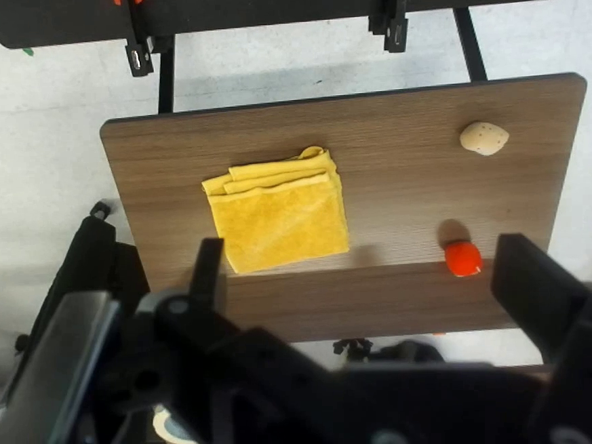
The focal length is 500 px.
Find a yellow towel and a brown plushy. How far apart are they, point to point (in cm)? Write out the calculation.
Yellow towel: at (282, 221), depth ~ 70.8 cm
Brown plushy: at (483, 138), depth ~ 63.0 cm
Gap across the image ~ 27.6 cm
Depth gap = 70.8 - 63.0 = 7.8 cm
Straight-line distance = sqrt(gap across the image**2 + depth gap**2) = sqrt(27.6**2 + 7.8**2) = 28.7 cm
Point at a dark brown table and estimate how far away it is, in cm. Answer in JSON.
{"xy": [407, 194], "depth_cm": 70.8}
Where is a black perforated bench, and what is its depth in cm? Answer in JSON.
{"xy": [279, 12], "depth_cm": 55.0}
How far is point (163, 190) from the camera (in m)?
0.715
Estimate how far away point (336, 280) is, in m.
0.800
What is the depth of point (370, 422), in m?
0.070
